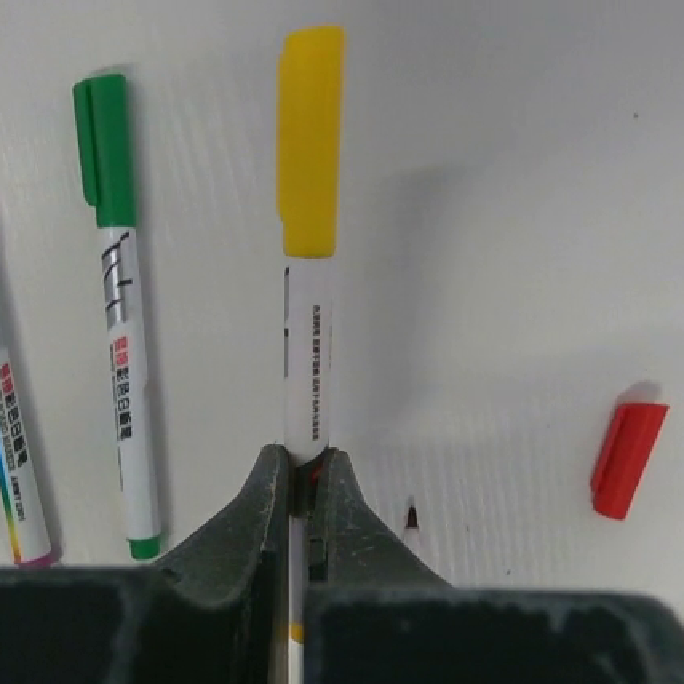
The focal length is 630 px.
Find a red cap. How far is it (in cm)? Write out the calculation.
Pixel: (636, 422)
Edges: (601, 514), (644, 404)
Size in pixels = √((644 - 601)² + (514 - 404)²) = 118 px
Actual size ≈ 4.0 cm
Distance from the camera = focal length · actual size / size in pixels = 630 · 4.0 / 118 = 21.4 cm
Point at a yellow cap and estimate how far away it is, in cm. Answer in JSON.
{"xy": [314, 51], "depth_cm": 11.3}
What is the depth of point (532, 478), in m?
0.21
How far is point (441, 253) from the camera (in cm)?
19.6
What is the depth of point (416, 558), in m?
0.08
